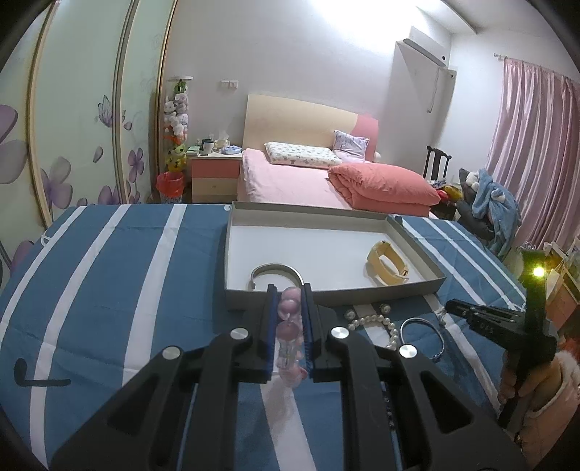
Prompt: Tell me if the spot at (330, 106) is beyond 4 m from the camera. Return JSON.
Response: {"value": false}

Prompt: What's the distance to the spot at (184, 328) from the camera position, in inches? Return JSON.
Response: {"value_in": 7.8}

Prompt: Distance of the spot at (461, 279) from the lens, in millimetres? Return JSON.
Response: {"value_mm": 347}

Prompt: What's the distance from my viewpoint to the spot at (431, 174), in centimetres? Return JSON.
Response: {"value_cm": 226.1}

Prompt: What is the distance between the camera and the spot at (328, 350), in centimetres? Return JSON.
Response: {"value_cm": 7.4}

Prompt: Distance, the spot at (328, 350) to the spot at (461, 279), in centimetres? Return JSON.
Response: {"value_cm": 43.3}

